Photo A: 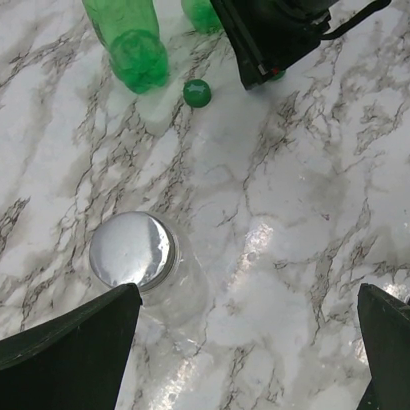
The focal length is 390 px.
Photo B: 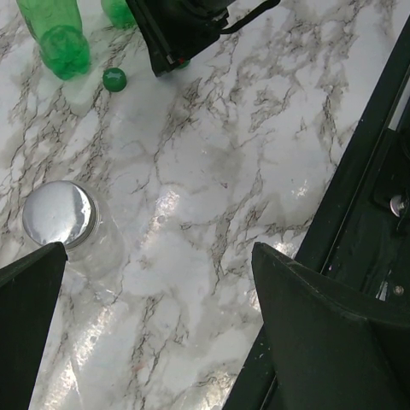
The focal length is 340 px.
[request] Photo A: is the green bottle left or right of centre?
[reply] left
